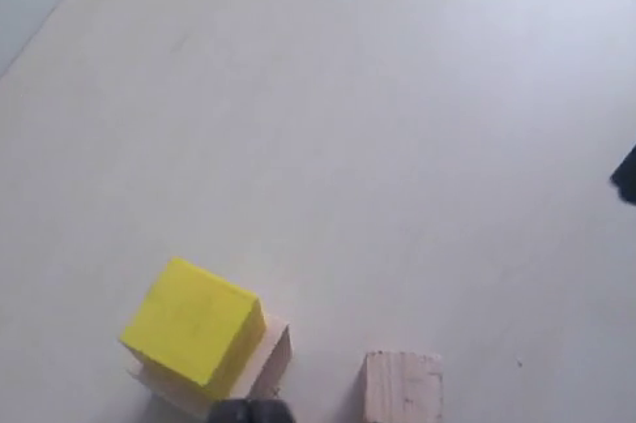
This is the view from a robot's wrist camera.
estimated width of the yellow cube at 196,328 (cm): 7.6
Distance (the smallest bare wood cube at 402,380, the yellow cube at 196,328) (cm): 15.4
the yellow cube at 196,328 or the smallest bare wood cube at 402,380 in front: yellow cube
